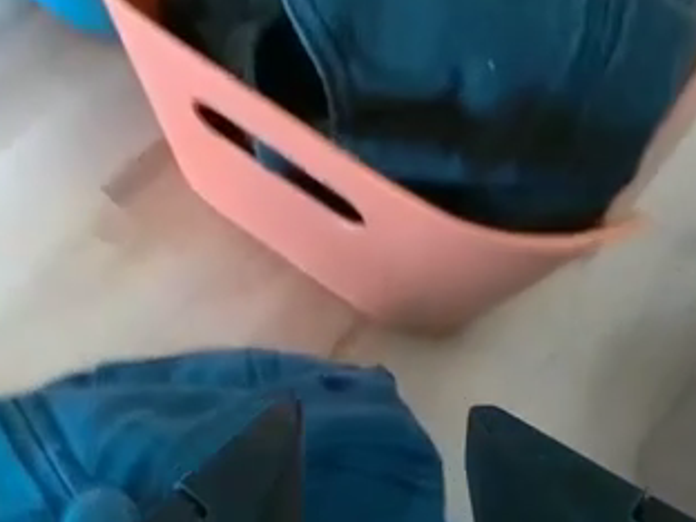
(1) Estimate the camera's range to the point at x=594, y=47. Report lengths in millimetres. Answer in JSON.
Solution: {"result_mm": 191}
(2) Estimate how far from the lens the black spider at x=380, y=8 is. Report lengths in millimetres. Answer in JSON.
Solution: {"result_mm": null}
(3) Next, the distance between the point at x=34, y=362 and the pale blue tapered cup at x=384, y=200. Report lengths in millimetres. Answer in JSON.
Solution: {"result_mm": null}
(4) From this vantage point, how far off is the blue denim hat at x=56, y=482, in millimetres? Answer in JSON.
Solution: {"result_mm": 170}
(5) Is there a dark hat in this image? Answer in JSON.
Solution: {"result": true}
